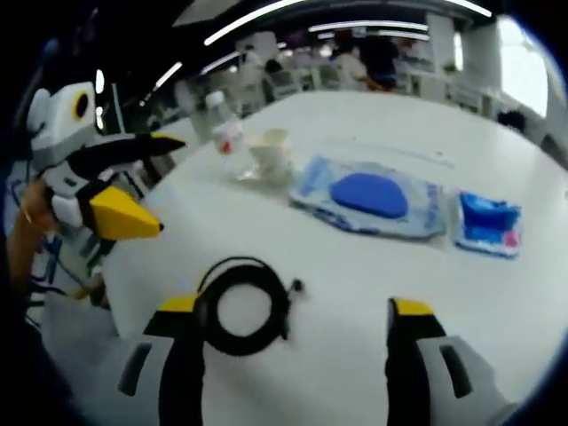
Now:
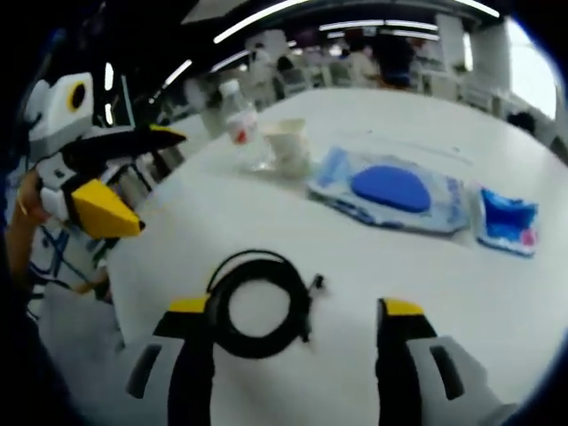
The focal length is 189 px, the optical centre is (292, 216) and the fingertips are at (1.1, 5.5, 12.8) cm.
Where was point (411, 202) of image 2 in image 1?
[388, 209]
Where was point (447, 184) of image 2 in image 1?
[427, 189]
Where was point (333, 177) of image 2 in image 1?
[313, 186]
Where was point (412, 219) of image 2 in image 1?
[389, 225]
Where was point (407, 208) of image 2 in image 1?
[384, 214]
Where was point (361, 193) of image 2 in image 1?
[340, 200]
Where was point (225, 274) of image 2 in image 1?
[215, 278]
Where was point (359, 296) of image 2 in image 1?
[336, 299]
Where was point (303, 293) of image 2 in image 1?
[282, 296]
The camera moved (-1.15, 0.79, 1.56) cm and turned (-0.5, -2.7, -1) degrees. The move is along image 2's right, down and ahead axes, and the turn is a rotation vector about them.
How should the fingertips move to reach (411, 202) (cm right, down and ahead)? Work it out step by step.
In image 1: (388, 209)
Lens distortion: too large to triangulate
Depth by eye ≈ 19.3 cm
Right of the camera ≈ 14.2 cm
Down from the camera ≈ -1.6 cm
From the fingertips = (right, down, depth) - fingertips = (14.2, -1.6, 19.3) - (1.1, 5.5, 12.8) = (13.1, -7.1, 6.5) cm
Would the fingertips close on that exact spot? no
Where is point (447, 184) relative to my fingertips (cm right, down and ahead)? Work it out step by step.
In image 1: (427, 189)
Lens distortion: too large to triangulate
Depth by eye ≈ 19.2 cm
Right of the camera ≈ 21.4 cm
Down from the camera ≈ -4.5 cm
From the fingertips = (right, down, depth) - fingertips = (21.4, -4.5, 19.2) - (1.1, 5.5, 12.8) = (20.3, -10.0, 6.4) cm
Would the fingertips close on that exact spot? no
